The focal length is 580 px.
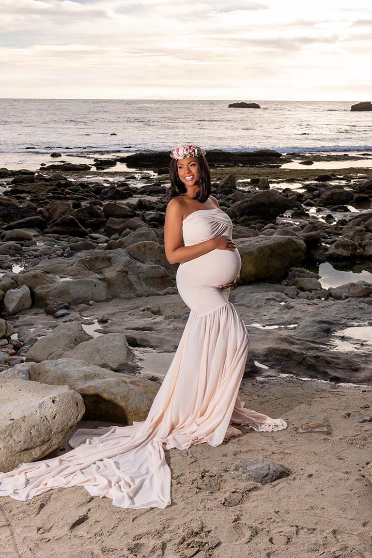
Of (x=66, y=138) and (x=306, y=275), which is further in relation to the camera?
(x=66, y=138)

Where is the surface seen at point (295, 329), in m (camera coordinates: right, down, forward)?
(1.48, 0.68, 7.90)

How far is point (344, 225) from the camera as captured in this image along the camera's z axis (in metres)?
15.9

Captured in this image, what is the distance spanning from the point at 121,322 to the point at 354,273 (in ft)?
18.4

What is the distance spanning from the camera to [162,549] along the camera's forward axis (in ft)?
10.9

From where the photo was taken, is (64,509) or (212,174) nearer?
(64,509)

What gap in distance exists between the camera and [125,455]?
14.5 feet

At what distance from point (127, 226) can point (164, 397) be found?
32.8 feet

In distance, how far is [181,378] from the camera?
184 inches

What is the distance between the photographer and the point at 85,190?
21750 mm

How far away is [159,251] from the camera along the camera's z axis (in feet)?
35.7

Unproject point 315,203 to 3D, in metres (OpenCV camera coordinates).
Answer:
(4.34, -2.51, 19.44)

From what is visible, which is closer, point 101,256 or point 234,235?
point 101,256

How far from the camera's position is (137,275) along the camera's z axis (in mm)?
9695

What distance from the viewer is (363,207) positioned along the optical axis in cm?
1934

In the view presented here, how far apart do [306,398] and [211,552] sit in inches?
103

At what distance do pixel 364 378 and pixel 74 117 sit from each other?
259 ft

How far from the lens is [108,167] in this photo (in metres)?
31.9

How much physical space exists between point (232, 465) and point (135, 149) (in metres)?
39.7

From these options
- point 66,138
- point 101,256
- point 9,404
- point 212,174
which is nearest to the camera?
point 9,404

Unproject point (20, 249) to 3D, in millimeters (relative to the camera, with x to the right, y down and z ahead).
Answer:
(-3500, -617, 12305)

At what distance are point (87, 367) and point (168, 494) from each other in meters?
1.86

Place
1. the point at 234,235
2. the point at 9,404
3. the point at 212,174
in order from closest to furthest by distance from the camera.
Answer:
the point at 9,404 → the point at 234,235 → the point at 212,174
